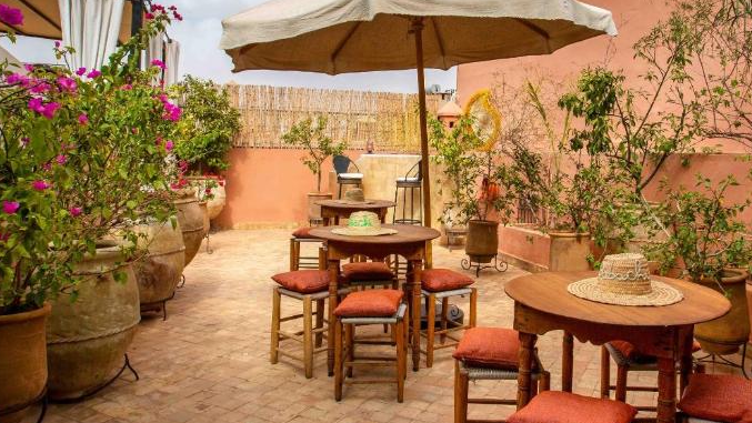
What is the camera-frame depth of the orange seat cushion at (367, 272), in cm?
409.8
